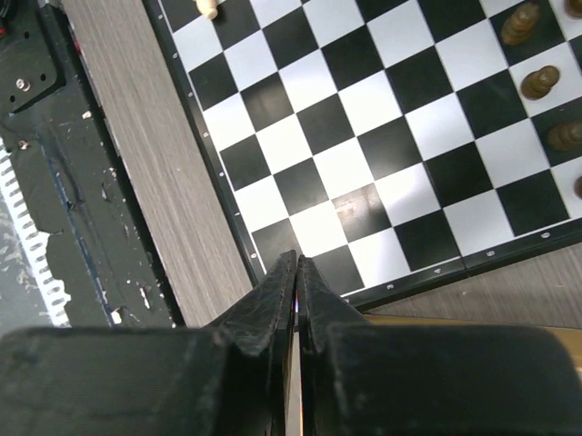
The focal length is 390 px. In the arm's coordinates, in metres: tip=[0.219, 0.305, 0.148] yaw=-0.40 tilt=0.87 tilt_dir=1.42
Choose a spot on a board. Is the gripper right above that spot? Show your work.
Board: at (386, 168)
Going straight down, the gripper lands at: (346, 236)
Gap right in the image ≈ 0.027 m
Gap up in the image ≈ 0.045 m
Image right, in the arm's axes = (cos(yaw), sin(yaw)) = (cos(-0.40), sin(-0.40)) = (0.921, -0.389)
Image up, in the arm's axes = (-sin(yaw), cos(yaw)) = (0.389, 0.921)
Move = gap right * image right + gap up * image up = 0.027 * (0.921, -0.389) + 0.045 * (0.389, 0.921) = (0.042, 0.031) m
Target = tip + move = (0.219, 0.305) + (0.042, 0.031) = (0.261, 0.336) m
Distance to move = sqrt(0.042^2 + 0.031^2) = 0.052 m
Lined up (within 0.02 m)? 0.052 >= 0.02, so no
